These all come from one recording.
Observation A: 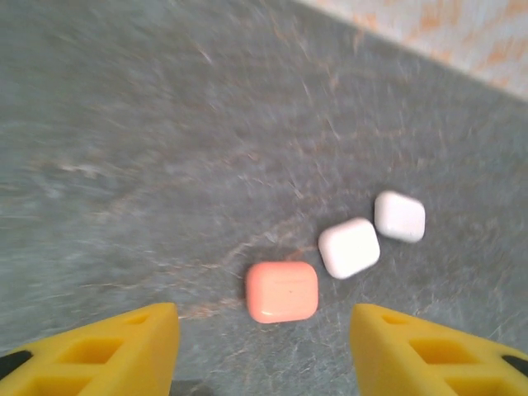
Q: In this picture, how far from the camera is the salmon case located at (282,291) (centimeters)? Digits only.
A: 24.1
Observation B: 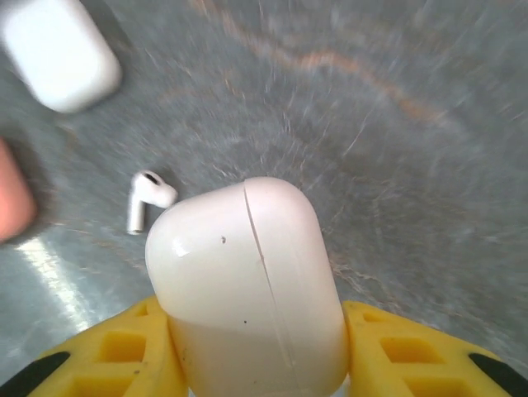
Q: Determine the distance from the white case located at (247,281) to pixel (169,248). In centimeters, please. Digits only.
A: 1.9
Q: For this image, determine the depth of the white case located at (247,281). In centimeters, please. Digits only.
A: 7.1
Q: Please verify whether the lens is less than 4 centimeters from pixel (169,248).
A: no
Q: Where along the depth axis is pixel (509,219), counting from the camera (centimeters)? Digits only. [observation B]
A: 17.7
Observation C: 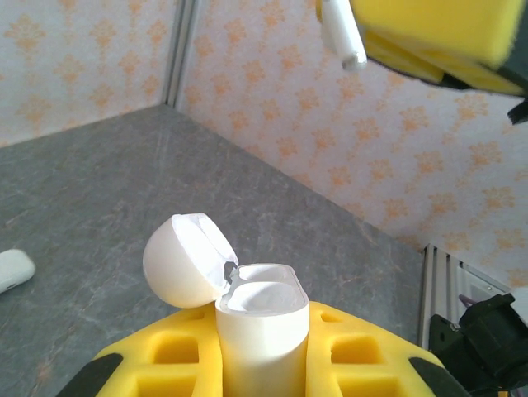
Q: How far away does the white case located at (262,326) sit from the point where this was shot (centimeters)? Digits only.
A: 6.3
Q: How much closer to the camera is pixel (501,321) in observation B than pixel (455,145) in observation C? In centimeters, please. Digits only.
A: 44.3
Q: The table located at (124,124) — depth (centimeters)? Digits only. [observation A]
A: 23.6
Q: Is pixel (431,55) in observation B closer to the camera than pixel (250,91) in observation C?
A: yes
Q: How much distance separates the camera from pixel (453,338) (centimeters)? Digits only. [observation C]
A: 49.1
